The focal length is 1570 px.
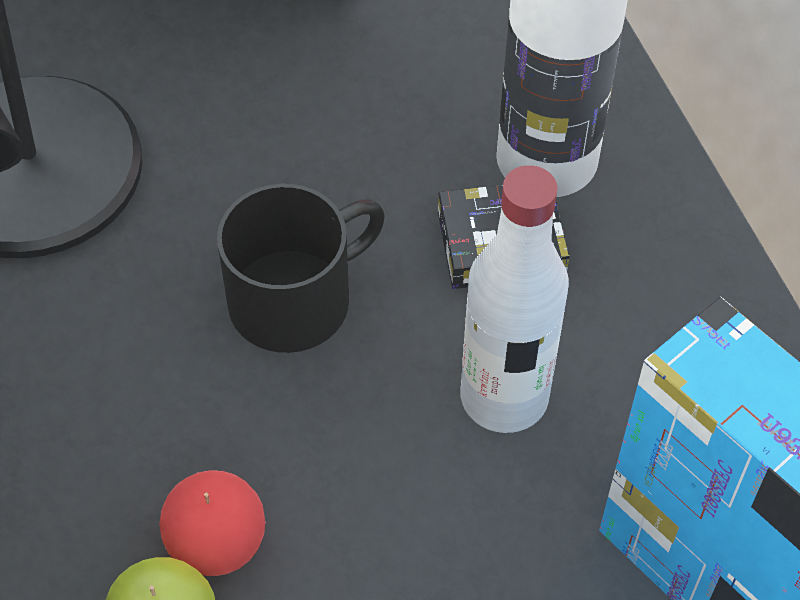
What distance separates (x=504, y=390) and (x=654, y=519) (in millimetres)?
129

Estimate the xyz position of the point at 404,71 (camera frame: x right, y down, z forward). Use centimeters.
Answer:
(0.3, -17.7, 121.3)

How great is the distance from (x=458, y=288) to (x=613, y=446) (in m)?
0.159

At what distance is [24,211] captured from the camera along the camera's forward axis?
1.117 metres

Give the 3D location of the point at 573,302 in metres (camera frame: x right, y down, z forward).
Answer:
(0.122, 0.002, 1.099)

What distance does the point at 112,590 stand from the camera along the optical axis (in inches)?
36.49

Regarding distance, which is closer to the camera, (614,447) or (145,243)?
(614,447)

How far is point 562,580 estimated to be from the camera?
0.986m

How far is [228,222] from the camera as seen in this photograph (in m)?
1.045

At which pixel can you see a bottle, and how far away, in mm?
(515, 309), 921 mm

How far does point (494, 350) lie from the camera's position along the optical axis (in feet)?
3.147

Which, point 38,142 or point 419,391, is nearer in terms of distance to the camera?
point 419,391

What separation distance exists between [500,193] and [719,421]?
35.4 centimetres

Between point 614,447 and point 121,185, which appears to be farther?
point 121,185

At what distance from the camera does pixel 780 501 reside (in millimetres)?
800

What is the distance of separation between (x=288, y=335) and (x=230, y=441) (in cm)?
8.1

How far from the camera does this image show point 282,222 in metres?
1.087

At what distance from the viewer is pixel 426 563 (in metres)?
0.991
